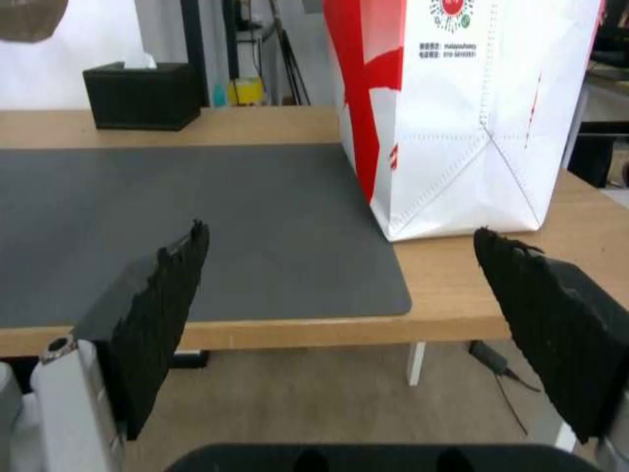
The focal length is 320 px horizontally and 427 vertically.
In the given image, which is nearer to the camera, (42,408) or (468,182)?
(42,408)

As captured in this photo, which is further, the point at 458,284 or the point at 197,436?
the point at 197,436

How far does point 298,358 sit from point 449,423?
59.9 centimetres

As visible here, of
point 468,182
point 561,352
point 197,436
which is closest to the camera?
point 561,352

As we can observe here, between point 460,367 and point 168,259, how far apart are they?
4.701 ft

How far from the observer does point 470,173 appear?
0.360 metres

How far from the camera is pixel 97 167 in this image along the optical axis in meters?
0.552

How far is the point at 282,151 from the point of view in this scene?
2.000 ft

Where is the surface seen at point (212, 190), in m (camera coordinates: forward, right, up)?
(0.493, -0.160, 0.053)

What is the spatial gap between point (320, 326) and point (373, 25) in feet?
0.775

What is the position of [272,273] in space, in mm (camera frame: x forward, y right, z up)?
(355, -48, -31)

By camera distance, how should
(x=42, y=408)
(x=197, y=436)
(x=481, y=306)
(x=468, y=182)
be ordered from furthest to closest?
(x=197, y=436) > (x=468, y=182) > (x=481, y=306) > (x=42, y=408)

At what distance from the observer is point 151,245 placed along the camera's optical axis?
0.386 metres

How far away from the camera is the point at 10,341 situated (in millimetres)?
298

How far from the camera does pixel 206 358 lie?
1311mm

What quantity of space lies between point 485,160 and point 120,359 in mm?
378

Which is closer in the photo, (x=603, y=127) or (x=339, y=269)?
(x=339, y=269)

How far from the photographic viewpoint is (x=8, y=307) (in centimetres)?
31.2

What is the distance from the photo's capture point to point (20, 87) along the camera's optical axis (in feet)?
2.758

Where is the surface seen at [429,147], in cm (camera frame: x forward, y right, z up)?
(34.7, 12.4, 7.2)

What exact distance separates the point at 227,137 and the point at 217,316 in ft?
1.428

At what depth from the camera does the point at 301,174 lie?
53.5cm

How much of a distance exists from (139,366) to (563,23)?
1.374ft
